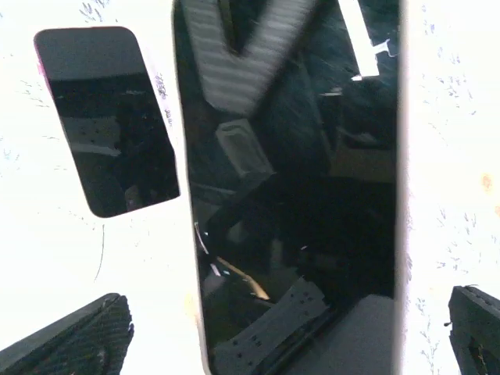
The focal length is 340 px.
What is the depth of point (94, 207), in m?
0.240
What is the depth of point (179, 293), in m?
0.261
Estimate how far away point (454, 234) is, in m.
0.412
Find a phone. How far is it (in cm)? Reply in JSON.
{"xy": [101, 83], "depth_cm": 25.6}
